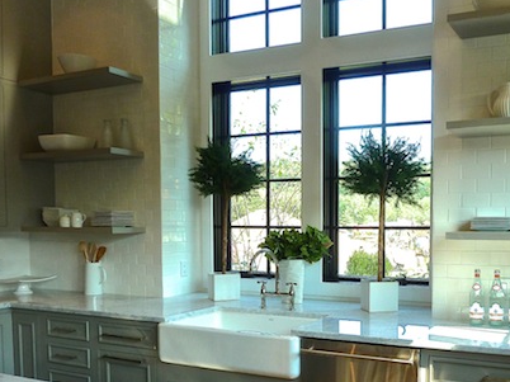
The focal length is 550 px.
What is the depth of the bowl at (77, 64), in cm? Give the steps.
Edge pixels: (59, 64), (95, 59)
Physical size ≈ 26.9 cm
Apparent size = √((95 - 59)² + (64 - 59)²) = 36 px
Depth = focal length × physical size / apparent size = 550 × 26.9 / 36 = 411.0 cm
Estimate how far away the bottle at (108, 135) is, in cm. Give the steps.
Edge pixels: (107, 119), (107, 147)
Physical size ≈ 20.6 cm
Apparent size = 147 - 119 = 28 px
Depth = focal length × physical size / apparent size = 550 × 20.6 / 28 = 404.6 cm
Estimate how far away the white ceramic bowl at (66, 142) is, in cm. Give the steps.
Edge pixels: (38, 143), (96, 141)
Physical size ≈ 42.6 cm
Apparent size = √((96 - 38)² + (143 - 141)²) = 58 px
Depth = focal length × physical size / apparent size = 550 × 42.6 / 58 = 404.0 cm
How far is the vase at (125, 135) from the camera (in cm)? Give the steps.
Edge pixels: (124, 118), (126, 149)
Physical size ≈ 22.1 cm
Apparent size = √((126 - 124)² + (149 - 118)²) = 31 px
Depth = focal length × physical size / apparent size = 550 × 22.1 / 31 = 392.1 cm
